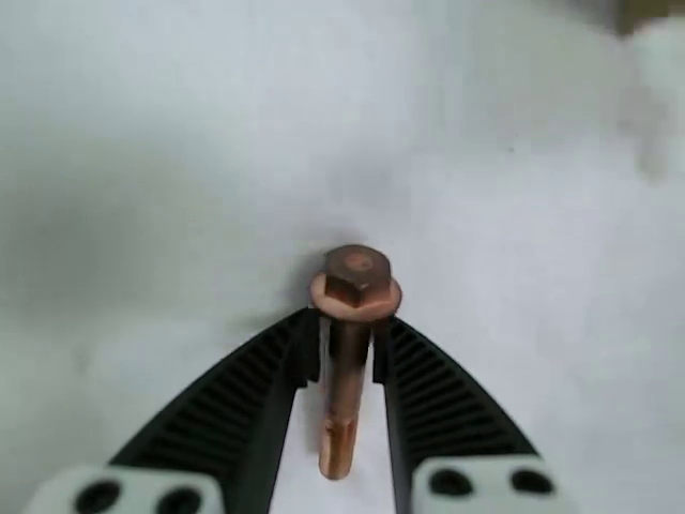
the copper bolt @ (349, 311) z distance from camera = 12.0 centimetres
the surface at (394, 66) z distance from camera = 11.2 centimetres
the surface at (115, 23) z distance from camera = 10.6 centimetres
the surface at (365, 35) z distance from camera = 10.8 centimetres
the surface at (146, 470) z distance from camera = 7.8 centimetres
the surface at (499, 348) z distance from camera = 15.3 centimetres
